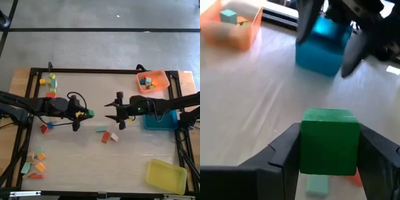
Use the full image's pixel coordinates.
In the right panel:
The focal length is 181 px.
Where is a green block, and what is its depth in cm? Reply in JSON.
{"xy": [329, 141], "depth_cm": 8.8}
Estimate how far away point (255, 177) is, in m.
0.040
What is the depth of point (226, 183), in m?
0.036
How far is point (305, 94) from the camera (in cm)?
38.8
